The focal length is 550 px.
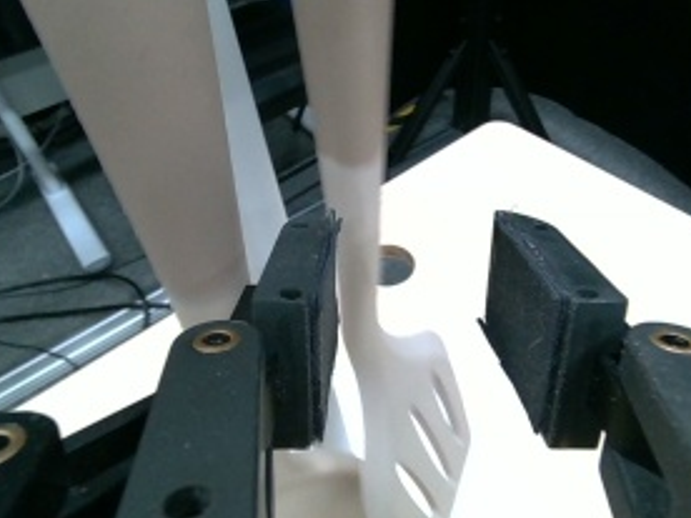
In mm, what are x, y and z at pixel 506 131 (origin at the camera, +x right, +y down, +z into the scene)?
(187, -147, 617)

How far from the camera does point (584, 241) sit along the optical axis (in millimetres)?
490

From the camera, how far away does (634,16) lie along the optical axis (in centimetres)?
119.9

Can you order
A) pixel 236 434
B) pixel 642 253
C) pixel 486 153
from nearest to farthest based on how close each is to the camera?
pixel 236 434 < pixel 642 253 < pixel 486 153

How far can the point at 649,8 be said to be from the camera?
1.160m

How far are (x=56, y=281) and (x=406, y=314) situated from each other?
4.105 feet

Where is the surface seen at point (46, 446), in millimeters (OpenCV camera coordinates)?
(-32, 20, 60)

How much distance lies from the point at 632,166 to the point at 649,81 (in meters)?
0.235

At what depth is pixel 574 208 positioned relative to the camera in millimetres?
522

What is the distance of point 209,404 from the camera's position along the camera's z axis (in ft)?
0.206

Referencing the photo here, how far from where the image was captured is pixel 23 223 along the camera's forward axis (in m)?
1.597

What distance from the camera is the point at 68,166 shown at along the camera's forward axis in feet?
5.801

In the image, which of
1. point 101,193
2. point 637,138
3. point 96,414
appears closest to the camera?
point 96,414

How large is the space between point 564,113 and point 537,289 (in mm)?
1672

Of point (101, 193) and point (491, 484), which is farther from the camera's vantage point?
point (101, 193)

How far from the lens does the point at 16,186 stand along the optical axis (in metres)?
1.711

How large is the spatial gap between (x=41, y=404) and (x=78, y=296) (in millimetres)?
1043

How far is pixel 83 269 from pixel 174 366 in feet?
4.881

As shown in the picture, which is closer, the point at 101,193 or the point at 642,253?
the point at 642,253

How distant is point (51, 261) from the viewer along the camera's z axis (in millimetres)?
1480

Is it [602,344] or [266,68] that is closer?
[602,344]

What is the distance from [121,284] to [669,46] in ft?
4.628

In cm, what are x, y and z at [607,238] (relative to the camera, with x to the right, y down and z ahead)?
(24.4, -1.9, 49.1)
